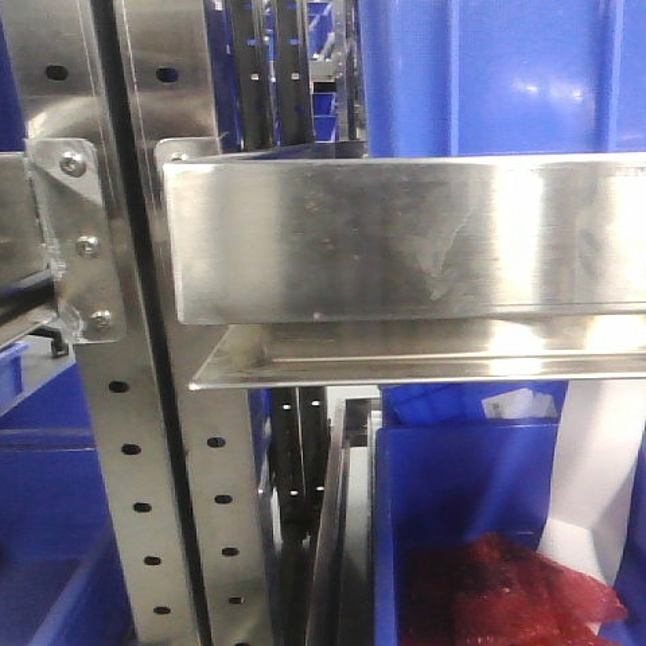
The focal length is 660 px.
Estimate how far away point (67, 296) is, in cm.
41.6
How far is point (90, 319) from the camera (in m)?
0.421
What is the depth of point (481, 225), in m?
0.281
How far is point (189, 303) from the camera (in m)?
0.285
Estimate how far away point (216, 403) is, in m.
0.457
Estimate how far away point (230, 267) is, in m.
0.283
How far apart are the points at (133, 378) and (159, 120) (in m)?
0.168
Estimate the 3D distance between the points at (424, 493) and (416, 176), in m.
0.708
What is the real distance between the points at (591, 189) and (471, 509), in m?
0.726
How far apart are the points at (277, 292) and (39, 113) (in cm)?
20.2
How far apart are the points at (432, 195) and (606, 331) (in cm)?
11.7
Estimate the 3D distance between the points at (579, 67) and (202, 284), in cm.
18.5
